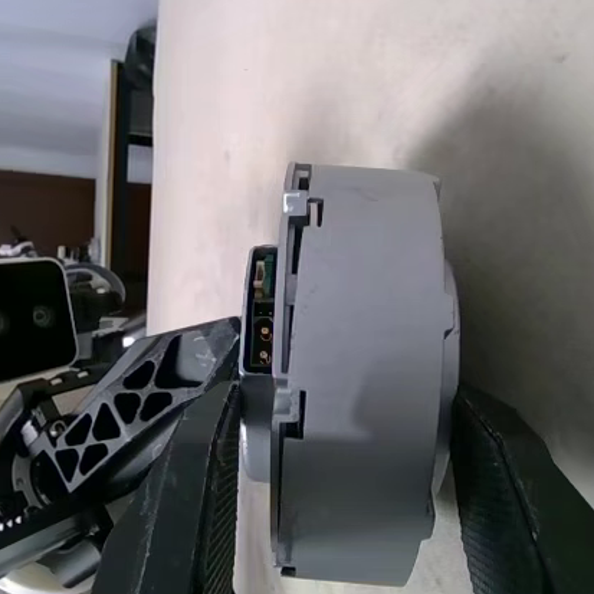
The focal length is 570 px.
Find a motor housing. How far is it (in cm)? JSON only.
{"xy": [367, 360], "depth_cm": 8.2}
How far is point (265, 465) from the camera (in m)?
0.111
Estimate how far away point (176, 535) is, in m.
0.065
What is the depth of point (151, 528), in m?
0.066
